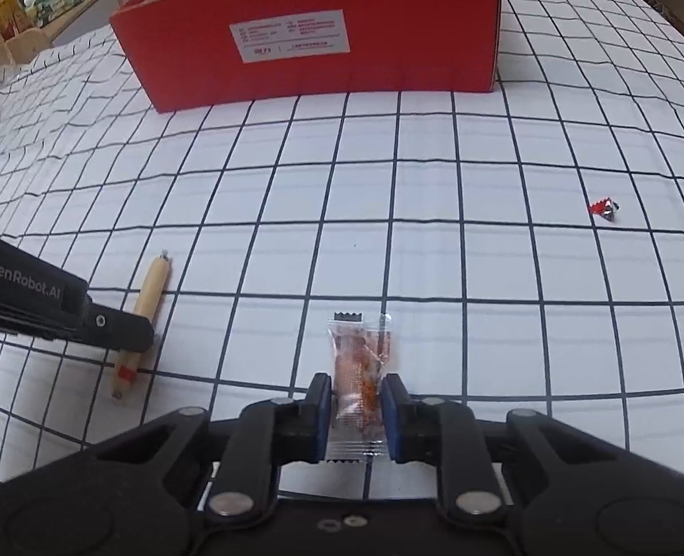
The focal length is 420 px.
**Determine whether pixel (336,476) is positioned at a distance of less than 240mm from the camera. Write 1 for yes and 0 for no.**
1

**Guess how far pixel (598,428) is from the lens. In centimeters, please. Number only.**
15

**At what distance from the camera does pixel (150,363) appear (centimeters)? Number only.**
20

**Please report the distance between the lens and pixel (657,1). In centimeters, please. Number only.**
165

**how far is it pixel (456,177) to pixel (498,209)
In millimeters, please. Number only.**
33

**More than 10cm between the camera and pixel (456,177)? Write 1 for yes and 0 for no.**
1

